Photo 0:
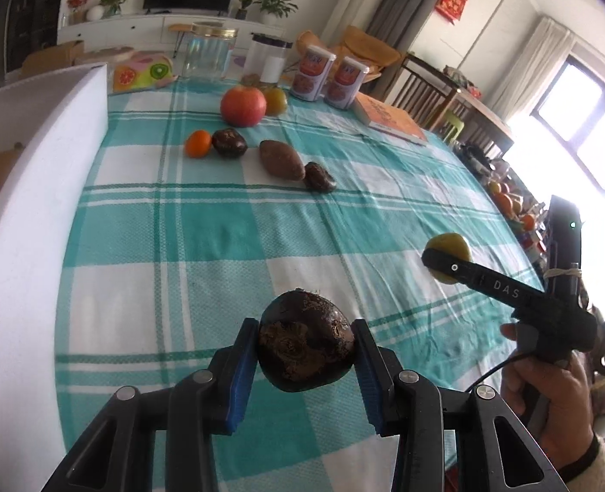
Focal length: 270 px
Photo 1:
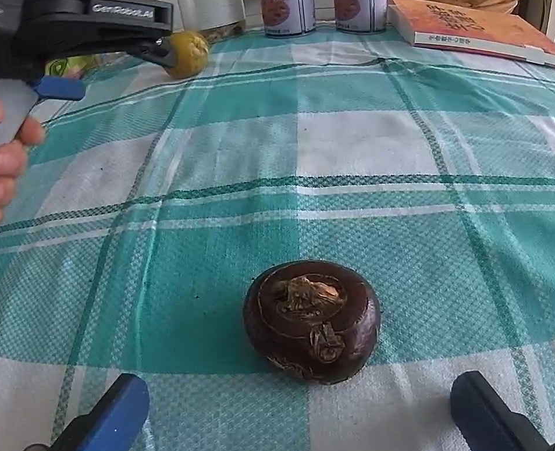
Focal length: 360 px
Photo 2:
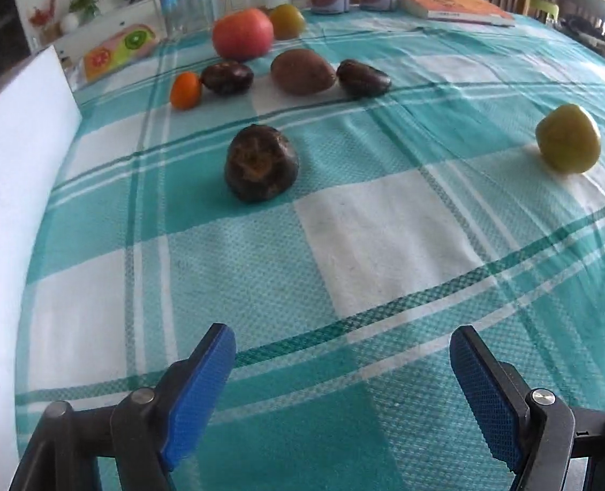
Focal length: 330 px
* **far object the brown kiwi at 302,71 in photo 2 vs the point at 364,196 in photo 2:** the brown kiwi at 302,71 in photo 2
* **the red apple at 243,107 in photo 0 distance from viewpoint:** 13 in
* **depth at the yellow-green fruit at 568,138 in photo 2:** 6 in
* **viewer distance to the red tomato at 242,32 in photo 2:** 11 in
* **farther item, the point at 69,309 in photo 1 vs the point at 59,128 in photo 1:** the point at 59,128 in photo 1
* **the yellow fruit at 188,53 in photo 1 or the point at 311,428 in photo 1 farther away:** the yellow fruit at 188,53 in photo 1
